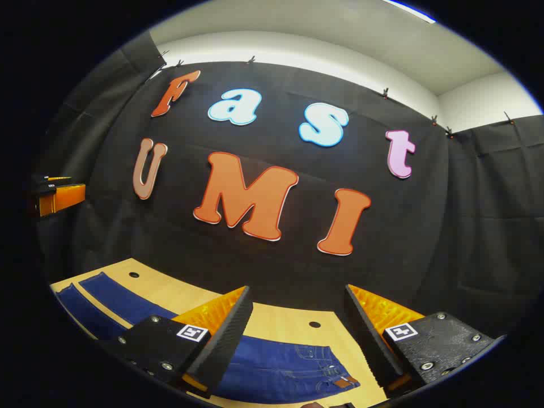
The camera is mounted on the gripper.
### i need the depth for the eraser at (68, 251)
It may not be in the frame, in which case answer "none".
none

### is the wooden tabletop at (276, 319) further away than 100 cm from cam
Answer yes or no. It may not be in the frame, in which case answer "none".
no

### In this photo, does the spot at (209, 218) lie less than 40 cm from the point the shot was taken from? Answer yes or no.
no

